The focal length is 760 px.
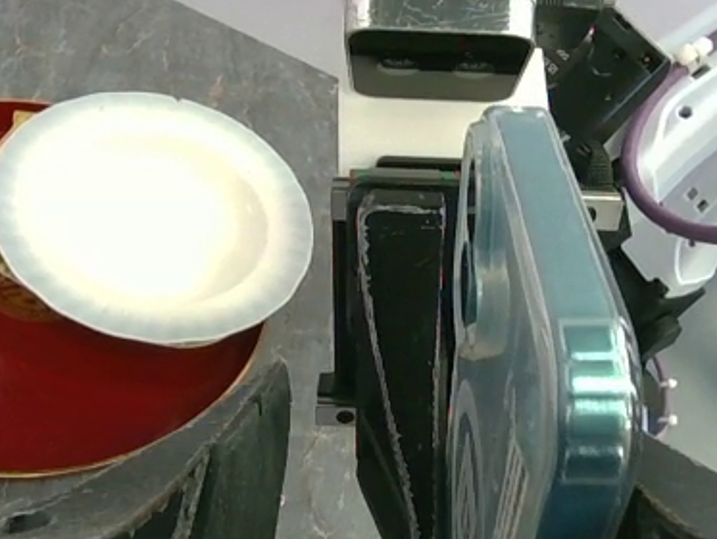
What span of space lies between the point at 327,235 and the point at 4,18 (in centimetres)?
33.8

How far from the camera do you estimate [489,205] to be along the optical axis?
110mm

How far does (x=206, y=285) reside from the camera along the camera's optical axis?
0.516 meters

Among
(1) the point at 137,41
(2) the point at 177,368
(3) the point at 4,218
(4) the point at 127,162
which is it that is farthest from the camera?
(1) the point at 137,41

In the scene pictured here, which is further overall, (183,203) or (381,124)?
(183,203)

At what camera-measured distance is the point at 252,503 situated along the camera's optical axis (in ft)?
0.370

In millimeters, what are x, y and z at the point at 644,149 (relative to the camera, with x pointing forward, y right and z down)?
(327, 128, -54)

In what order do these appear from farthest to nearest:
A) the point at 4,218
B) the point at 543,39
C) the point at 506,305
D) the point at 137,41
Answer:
1. the point at 137,41
2. the point at 4,218
3. the point at 543,39
4. the point at 506,305

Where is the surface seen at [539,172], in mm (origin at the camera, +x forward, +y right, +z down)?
(102, 25, -13)

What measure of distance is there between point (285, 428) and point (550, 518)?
0.226ft

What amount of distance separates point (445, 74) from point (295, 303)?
16.22 inches

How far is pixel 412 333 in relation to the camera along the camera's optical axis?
0.623 ft

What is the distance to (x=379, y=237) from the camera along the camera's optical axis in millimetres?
186

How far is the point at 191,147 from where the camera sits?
567 mm

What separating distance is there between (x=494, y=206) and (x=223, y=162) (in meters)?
0.483

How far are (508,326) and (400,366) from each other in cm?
9.8

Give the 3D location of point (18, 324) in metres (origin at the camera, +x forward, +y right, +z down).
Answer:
(0.491, -0.214, 0.035)

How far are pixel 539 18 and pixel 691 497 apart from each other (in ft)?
0.402

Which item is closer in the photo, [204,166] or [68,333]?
[68,333]

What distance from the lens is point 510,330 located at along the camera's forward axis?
0.305 feet

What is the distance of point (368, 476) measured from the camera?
0.235m

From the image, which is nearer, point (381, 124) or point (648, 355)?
point (381, 124)

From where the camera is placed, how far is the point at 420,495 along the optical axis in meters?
0.186
